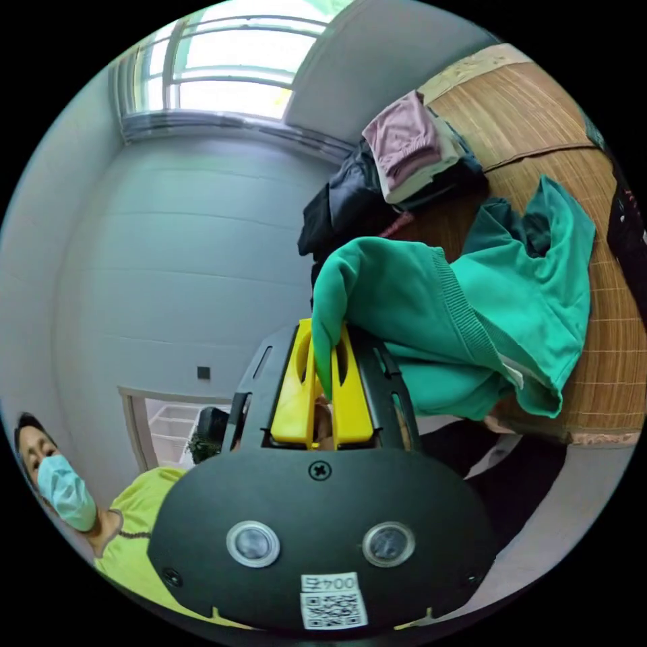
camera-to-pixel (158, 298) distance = 1.035 meters.
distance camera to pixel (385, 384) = 0.077 meters.
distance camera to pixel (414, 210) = 0.544 meters.
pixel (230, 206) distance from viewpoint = 1.250 meters.
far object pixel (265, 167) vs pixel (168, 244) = Pixel (265, 167).
